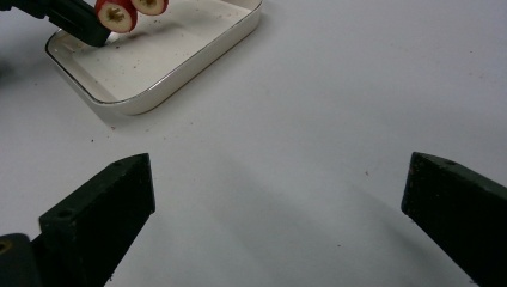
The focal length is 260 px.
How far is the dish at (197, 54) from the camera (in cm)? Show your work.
Real span: about 13.5 cm
Opposite edges: (68, 80), (251, 32)
Span in the image = sqrt((251 - 68)^2 + (80 - 32)^2) = 189 px
Depth = focal length * real span / span in the image = 260 * 13.5 / 189 = 18.6 cm
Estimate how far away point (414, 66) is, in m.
0.154
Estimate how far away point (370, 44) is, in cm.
17.1
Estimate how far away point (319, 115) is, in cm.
14.6
